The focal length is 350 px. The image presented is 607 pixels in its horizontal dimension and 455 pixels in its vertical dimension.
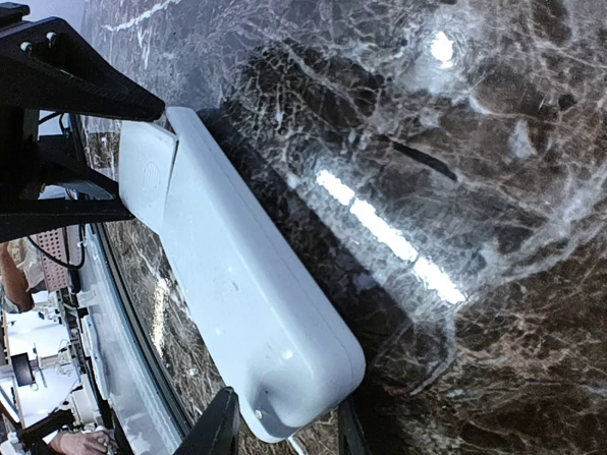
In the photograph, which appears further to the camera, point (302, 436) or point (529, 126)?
point (302, 436)

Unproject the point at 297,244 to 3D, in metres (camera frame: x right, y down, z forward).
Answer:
(-0.002, 0.005, 0.105)

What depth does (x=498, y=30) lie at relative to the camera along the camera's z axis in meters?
0.053

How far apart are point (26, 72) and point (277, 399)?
13.3 cm

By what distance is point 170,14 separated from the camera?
159mm

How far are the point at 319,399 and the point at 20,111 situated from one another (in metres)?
0.180

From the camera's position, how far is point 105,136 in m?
0.299

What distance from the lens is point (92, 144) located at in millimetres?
367

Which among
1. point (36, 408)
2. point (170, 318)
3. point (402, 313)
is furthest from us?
point (36, 408)

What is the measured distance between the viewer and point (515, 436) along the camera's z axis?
5.9 centimetres

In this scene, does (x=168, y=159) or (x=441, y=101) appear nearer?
(x=441, y=101)

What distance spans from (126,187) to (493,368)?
0.506ft

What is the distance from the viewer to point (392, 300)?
0.082 m

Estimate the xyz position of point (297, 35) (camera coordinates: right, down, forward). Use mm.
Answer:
(-1, -57, 93)

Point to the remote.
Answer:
(250, 306)

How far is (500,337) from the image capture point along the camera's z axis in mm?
62

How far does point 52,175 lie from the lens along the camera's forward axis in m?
0.155

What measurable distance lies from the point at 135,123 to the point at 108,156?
205mm
